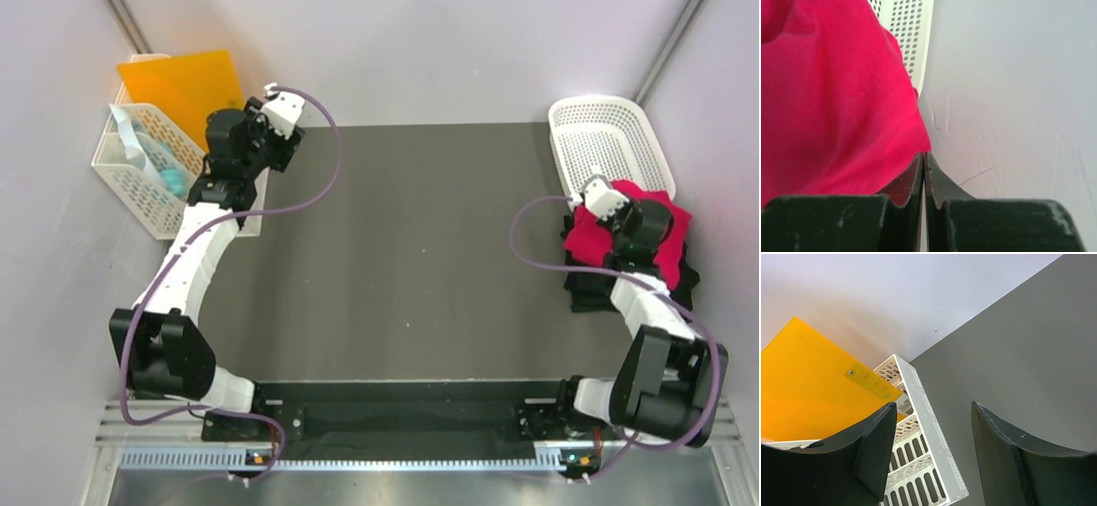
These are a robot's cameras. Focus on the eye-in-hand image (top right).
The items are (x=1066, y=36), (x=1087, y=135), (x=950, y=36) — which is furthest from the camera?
(x=950, y=36)

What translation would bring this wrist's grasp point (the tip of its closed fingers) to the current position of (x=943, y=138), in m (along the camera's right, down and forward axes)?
(0.025, -0.005, 0.163)

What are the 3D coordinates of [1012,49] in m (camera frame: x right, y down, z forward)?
(0.121, -0.113, 0.294)

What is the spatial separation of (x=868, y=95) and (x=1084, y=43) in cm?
26.8

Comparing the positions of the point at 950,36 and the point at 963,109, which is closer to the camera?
the point at 963,109

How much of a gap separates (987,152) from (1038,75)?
122mm

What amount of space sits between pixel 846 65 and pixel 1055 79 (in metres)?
0.25

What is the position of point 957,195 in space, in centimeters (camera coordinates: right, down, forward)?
(1.0, 2.5, 7.5)

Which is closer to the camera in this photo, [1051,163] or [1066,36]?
[1051,163]

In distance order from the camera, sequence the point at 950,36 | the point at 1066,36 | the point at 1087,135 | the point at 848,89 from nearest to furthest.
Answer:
the point at 848,89
the point at 1087,135
the point at 1066,36
the point at 950,36

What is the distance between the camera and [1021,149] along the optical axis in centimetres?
25.8

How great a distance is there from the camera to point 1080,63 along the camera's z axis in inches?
9.85

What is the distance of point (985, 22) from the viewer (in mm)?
325

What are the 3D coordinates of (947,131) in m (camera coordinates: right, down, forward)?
(0.028, 0.005, 0.311)

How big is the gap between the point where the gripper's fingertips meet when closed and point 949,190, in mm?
71

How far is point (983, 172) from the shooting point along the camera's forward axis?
274 mm

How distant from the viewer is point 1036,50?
277 mm

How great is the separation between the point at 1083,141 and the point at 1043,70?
3.96 inches

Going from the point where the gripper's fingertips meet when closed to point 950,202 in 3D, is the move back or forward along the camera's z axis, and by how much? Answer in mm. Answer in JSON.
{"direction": "back", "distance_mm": 116}

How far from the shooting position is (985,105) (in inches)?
11.54

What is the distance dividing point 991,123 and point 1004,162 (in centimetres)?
5.6

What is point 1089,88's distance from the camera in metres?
0.24

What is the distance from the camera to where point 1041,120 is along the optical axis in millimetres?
255

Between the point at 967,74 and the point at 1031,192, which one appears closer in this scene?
the point at 1031,192

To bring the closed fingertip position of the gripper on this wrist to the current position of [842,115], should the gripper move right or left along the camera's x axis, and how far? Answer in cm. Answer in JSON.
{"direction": "left", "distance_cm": 6.4}

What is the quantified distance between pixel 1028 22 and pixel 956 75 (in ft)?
0.42

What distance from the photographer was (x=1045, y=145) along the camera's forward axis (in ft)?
0.81
